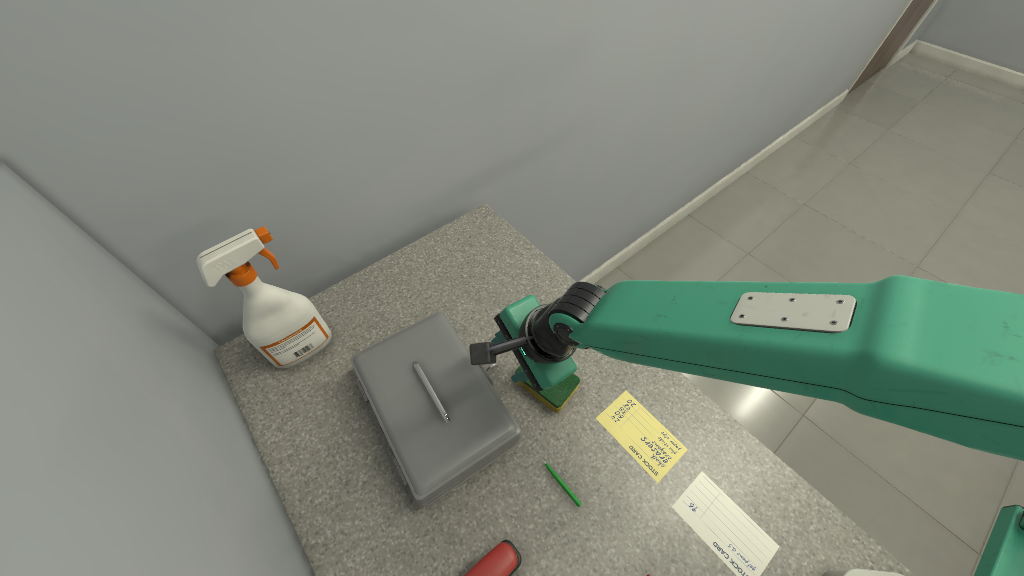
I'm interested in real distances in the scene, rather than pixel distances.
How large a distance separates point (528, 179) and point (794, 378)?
0.937 meters

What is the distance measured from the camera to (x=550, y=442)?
0.642m

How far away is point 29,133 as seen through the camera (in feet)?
1.475

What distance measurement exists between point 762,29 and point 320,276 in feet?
5.574

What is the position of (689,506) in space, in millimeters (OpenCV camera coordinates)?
(259, 319, 591)

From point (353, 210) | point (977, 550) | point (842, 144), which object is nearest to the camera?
point (353, 210)

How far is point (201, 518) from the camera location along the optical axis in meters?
0.384

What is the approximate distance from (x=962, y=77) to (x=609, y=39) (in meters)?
4.291

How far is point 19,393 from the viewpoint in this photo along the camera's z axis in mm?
277

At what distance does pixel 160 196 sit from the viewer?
0.569 m

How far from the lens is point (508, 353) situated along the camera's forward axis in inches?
28.86

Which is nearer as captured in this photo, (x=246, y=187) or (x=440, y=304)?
(x=246, y=187)

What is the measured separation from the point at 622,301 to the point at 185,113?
1.972ft

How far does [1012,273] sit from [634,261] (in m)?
1.922

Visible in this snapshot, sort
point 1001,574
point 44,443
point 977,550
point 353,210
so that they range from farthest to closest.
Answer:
point 977,550 → point 353,210 → point 1001,574 → point 44,443

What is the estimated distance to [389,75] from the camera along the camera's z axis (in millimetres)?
673

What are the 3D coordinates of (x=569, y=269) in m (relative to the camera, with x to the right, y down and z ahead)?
(0.241, -0.078, 1.698)

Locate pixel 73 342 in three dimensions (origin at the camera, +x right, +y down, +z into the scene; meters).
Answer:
(-0.399, 0.050, 0.368)

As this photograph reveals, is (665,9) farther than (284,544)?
Yes

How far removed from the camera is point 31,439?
10.38 inches

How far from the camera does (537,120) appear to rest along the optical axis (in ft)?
3.219

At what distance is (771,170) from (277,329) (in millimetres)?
2860

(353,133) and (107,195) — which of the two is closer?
(107,195)
